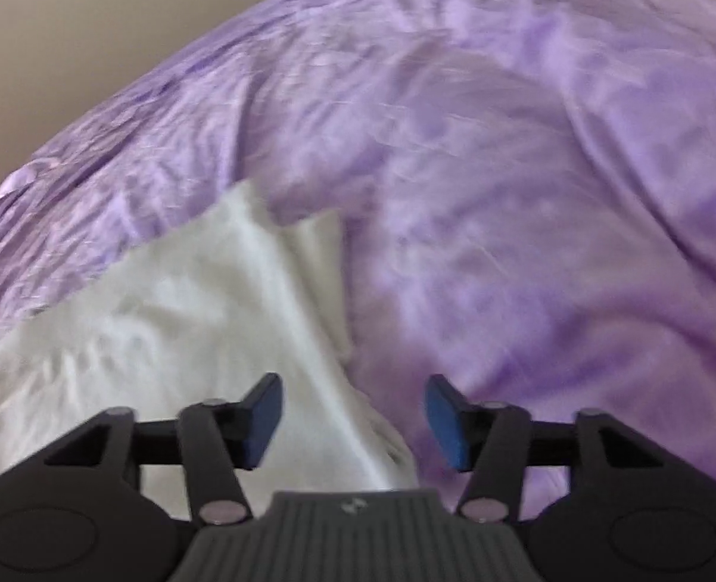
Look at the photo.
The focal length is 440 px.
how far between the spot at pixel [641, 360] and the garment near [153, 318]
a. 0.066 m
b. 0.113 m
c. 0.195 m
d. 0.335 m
d. 0.335 m
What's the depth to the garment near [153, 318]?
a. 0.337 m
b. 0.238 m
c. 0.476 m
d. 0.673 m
a. 0.337 m
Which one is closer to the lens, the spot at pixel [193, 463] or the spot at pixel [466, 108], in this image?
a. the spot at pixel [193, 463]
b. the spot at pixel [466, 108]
a. the spot at pixel [193, 463]
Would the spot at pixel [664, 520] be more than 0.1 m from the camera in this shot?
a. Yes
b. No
b. No
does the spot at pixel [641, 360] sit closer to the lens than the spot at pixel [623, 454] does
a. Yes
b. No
b. No
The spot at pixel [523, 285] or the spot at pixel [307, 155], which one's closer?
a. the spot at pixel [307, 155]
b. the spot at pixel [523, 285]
b. the spot at pixel [523, 285]
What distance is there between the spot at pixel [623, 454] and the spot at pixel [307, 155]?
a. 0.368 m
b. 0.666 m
a. 0.368 m
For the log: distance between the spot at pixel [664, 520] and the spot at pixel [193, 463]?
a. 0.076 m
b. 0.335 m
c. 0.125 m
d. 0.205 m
a. 0.076 m
